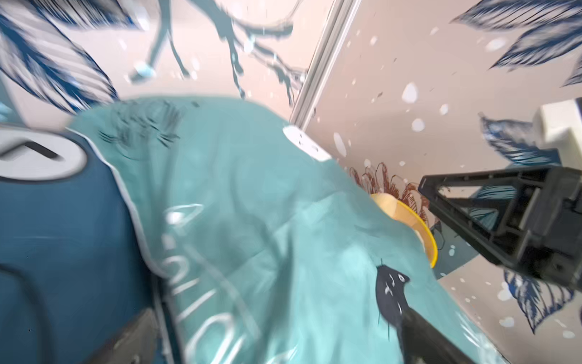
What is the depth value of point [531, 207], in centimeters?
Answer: 16
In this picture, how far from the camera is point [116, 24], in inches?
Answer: 13
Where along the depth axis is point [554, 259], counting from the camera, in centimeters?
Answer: 15
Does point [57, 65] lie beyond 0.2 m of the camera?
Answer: Yes.
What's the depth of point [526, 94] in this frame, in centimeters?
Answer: 39
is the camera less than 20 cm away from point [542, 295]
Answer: No.
